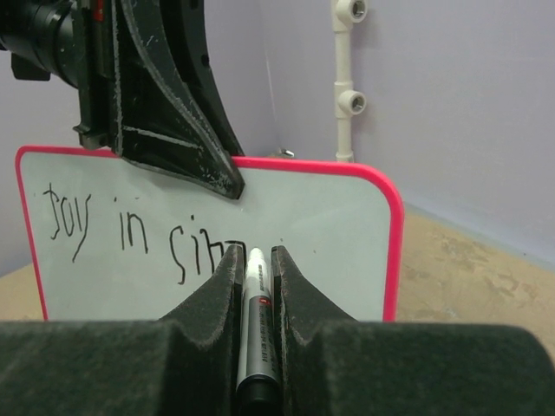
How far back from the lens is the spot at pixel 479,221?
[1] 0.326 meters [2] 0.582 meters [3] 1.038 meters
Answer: [2] 0.582 meters
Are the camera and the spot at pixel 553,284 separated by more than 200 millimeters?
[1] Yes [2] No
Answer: [1] Yes
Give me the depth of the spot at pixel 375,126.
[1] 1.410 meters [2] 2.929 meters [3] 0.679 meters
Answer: [3] 0.679 meters
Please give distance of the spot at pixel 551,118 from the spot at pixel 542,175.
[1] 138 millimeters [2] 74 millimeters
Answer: [2] 74 millimeters
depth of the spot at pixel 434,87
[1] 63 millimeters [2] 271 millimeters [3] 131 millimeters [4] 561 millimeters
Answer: [4] 561 millimeters
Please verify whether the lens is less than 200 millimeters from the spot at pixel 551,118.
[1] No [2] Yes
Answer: [1] No
